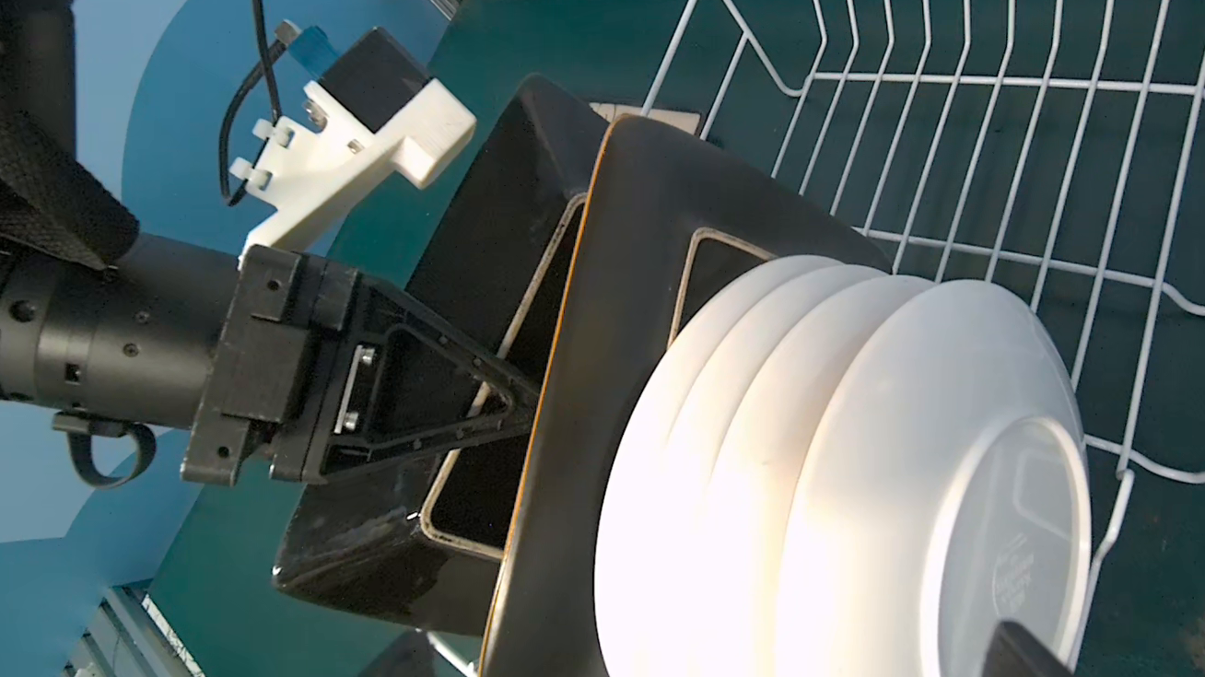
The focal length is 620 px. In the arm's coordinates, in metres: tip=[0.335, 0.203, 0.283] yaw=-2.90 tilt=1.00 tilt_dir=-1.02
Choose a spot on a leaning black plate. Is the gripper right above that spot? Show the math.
Leaning black plate: at (366, 555)
Going straight down, the gripper lands at: (849, 663)
Offset right in the image ≈ -0.174 m
Offset up in the image ≈ 0.032 m
Image right, in the arm's axes = (cos(yaw), sin(yaw)) = (cos(-2.90), sin(-2.90)) = (-0.971, -0.239)
Image up, in the arm's axes = (-sin(yaw), cos(yaw)) = (0.239, -0.971)
Move = offset right × image right + offset up × image up = -0.174 × (-0.971, -0.239) + 0.032 × (0.239, -0.971) = (0.177, 0.011) m
Goal = tip + move = (0.335, 0.203) + (0.177, 0.011) = (0.512, 0.214) m
Distance to move = √(0.177² + 0.011²) = 0.177 m
Lined up (within 0.02 m)? 0.177 ≥ 0.02, so no
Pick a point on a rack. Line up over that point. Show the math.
Rack: at (1052, 86)
Going straight down, the gripper lands at: (849, 663)
Offset right in the image ≈ 0.122 m
Offset up in the image ≈ 0.290 m
Image right, in the arm's axes = (cos(yaw), sin(yaw)) = (cos(-2.90), sin(-2.90)) = (-0.971, -0.239)
Image up, in the arm's axes = (-sin(yaw), cos(yaw)) = (0.239, -0.971)
Move = offset right × image right + offset up × image up = 0.122 × (-0.971, -0.239) + 0.290 × (0.239, -0.971) = (-0.049, -0.311) m
Goal = tip + move = (0.335, 0.203) + (-0.049, -0.311) = (0.286, -0.108) m
Distance to move = √((-0.049)² + (-0.311)²) = 0.315 m
Lined up to begin with (within 0.02 m)? 0.315 ≥ 0.02, so no
